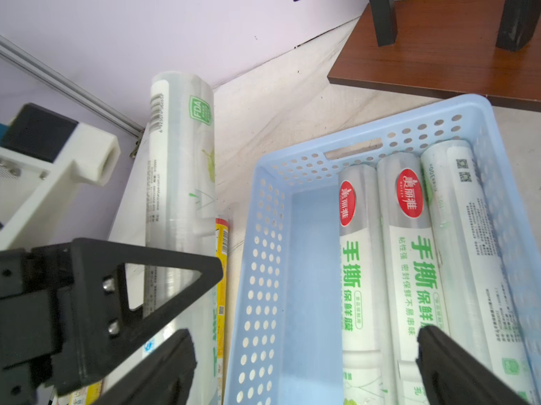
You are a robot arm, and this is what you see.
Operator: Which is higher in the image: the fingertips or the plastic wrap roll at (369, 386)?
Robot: The fingertips.
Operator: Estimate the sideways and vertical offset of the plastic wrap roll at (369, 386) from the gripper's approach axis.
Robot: 0.056 metres to the right and 0.135 metres down.
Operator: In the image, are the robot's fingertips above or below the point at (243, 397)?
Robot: Above.
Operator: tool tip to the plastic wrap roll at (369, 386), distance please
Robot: Approximately 0.156 metres.
